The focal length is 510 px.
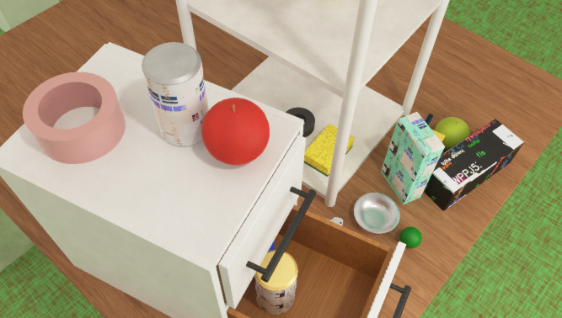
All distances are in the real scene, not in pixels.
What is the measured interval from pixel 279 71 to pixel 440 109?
37.0cm

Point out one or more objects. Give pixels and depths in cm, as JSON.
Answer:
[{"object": "box", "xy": [411, 157], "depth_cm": 89.4}, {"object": "sponge", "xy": [323, 150], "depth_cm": 100.8}, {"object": "can", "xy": [278, 286], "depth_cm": 75.2}]

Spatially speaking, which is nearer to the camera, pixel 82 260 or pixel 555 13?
pixel 82 260

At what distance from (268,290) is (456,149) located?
0.472m

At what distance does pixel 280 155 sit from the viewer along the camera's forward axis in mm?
651

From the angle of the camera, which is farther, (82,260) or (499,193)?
(499,193)

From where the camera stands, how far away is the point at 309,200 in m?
0.706

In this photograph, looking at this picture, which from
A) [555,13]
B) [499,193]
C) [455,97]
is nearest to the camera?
[499,193]

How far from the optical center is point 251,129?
589mm

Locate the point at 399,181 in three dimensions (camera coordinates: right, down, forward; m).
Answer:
(0.226, 0.042, 0.968)

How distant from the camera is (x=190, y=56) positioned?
57.7cm

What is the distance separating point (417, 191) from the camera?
967 millimetres

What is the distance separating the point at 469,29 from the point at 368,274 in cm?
182.2

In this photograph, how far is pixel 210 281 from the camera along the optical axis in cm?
58.9

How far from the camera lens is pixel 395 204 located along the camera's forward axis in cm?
96.1

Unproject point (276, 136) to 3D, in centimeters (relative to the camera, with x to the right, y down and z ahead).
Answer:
(-0.5, -2.9, 66.8)

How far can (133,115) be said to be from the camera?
0.684m

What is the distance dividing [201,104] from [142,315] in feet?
1.428
